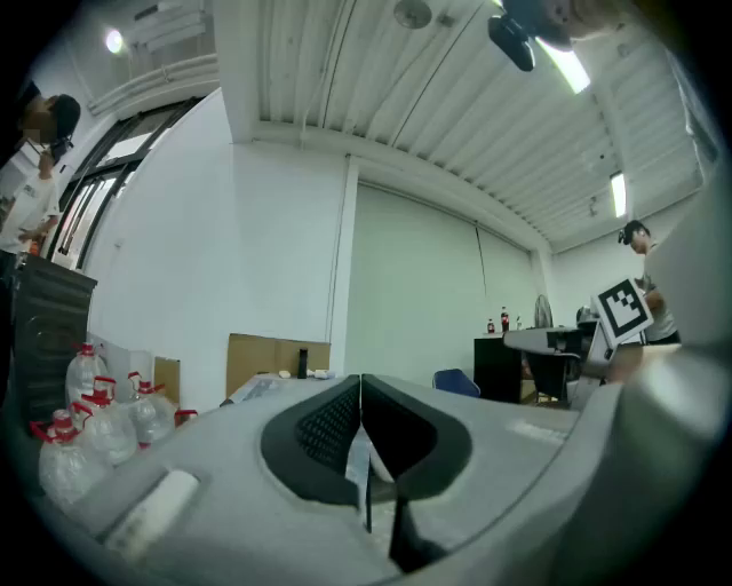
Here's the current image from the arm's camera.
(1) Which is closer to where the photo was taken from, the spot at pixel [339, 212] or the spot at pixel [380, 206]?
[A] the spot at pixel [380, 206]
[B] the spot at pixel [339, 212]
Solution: B
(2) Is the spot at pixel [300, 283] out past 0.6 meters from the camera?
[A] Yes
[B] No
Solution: A
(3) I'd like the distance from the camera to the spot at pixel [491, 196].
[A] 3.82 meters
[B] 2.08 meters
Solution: B
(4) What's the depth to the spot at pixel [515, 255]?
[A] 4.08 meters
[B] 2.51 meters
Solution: B
